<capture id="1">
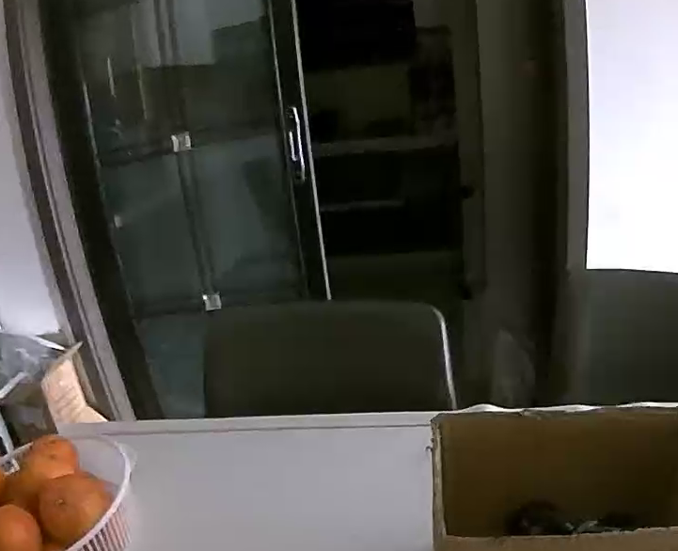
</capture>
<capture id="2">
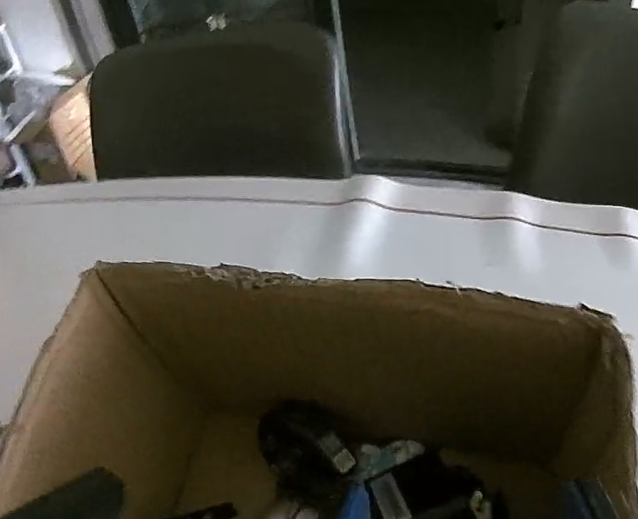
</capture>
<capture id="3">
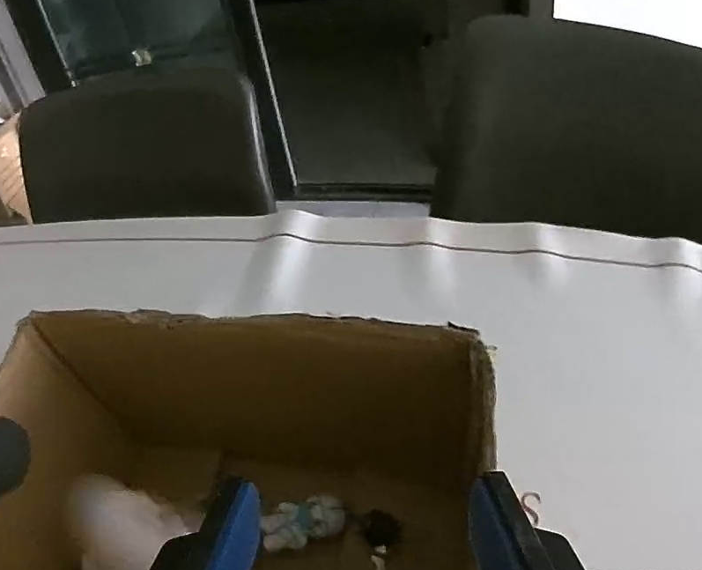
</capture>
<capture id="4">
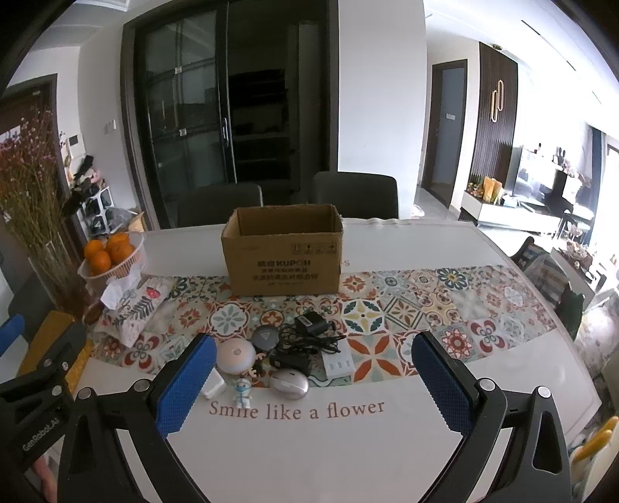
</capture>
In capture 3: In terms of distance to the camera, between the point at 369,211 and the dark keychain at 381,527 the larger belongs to the point at 369,211.
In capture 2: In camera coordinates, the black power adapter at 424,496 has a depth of 0.22 m.
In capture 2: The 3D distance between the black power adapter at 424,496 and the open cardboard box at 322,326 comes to 0.09 m.
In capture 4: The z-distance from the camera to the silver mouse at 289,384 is 0.32 m.
